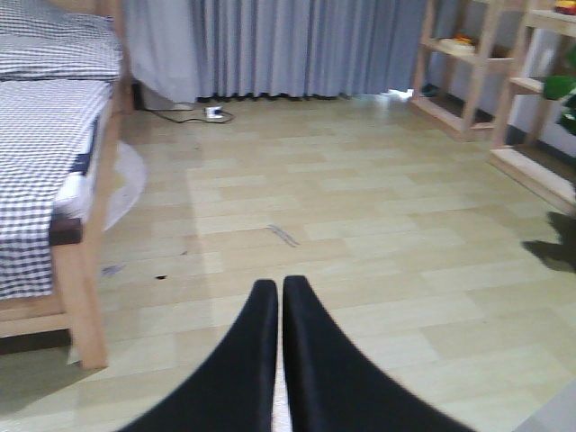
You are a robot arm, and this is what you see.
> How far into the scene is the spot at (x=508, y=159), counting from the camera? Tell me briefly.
Around 243 cm.
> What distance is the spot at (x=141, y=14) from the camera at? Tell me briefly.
About 273 cm from the camera.
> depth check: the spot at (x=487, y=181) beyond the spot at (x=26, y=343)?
yes
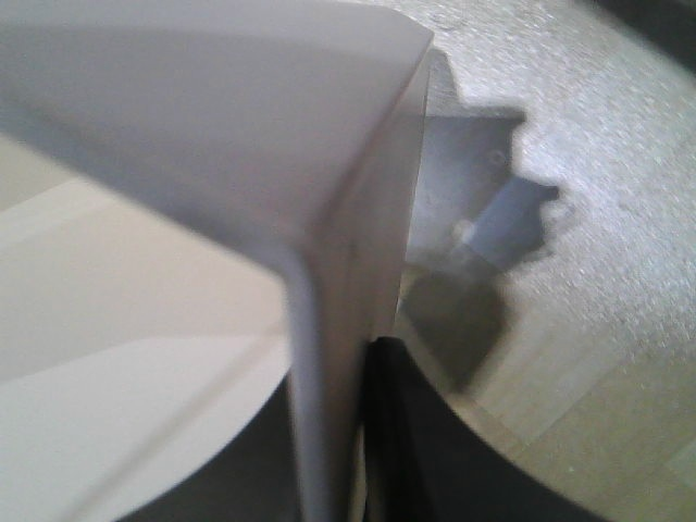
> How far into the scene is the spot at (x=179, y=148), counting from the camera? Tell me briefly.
Around 7 cm.
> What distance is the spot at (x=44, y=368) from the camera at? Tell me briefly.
About 26 cm from the camera.
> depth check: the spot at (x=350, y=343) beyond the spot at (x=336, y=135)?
yes
